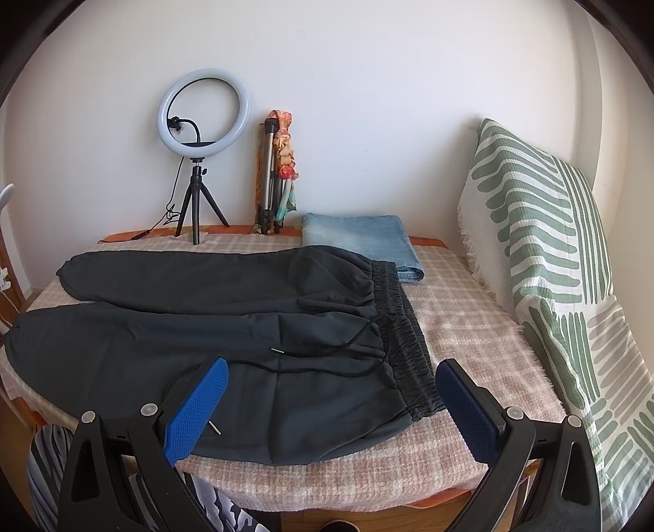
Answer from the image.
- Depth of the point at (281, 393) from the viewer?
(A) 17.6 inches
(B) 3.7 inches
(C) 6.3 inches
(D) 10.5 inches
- D
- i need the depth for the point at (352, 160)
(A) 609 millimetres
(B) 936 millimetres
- A
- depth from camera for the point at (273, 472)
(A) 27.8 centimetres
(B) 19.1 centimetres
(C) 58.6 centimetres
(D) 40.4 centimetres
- B
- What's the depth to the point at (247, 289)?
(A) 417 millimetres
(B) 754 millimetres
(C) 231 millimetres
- A
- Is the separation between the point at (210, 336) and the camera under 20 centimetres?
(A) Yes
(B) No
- B
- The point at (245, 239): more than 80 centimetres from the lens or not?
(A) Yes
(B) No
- B
